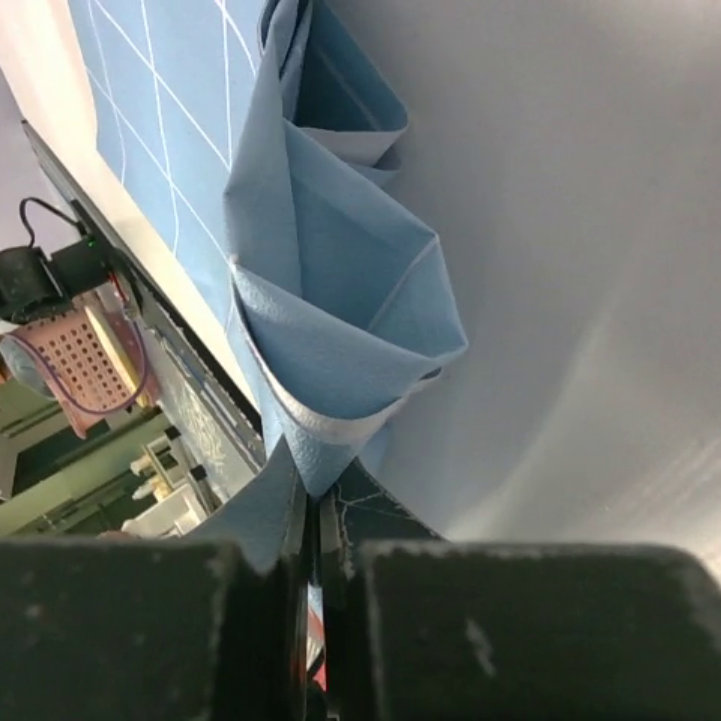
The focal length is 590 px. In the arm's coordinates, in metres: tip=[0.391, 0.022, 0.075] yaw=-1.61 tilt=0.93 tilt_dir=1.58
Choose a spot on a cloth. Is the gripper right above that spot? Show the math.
Cloth: at (325, 329)
Going straight down, the gripper lands at: (492, 315)
Offset right in the image ≈ 0.013 m (measured in the arm's xy plane; from this camera angle, the point appears left of the landing spot)
Offset up in the image ≈ 0.056 m (measured in the arm's xy plane; from this camera angle, the point appears below the landing spot)
Image right, in the arm's axes = (cos(yaw), sin(yaw)) = (cos(-1.61), sin(-1.61)) = (-0.039, -0.999)
Image up, in the arm's axes = (-sin(yaw), cos(yaw)) = (0.999, -0.039)
Move = offset right * image right + offset up * image up = 0.013 * (-0.039, -0.999) + 0.056 * (0.999, -0.039) = (0.055, -0.015) m
New position = tip + move = (0.391, 0.022) + (0.055, -0.015) = (0.446, 0.007) m
Length of the move = sqrt(0.055^2 + (-0.015)^2) = 0.057 m
Lined up (within 0.02 m)? 0.057 >= 0.02, so no
